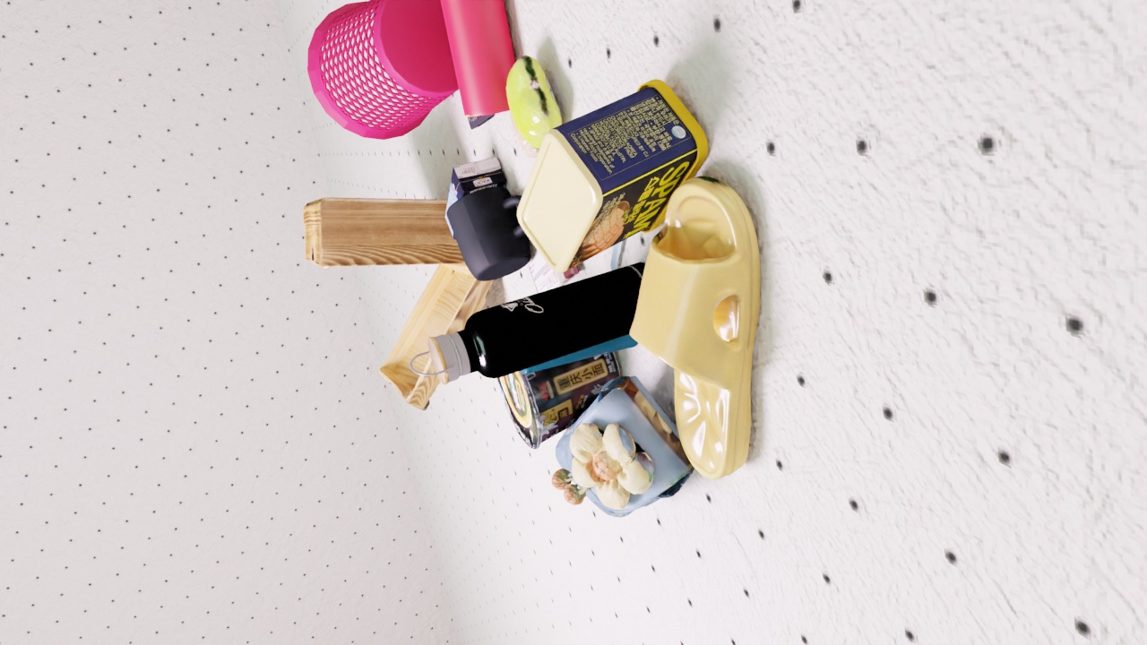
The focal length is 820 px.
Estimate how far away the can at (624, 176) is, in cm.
64.3
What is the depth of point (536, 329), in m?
0.700
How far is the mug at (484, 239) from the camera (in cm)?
102.4
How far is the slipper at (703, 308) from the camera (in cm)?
64.9
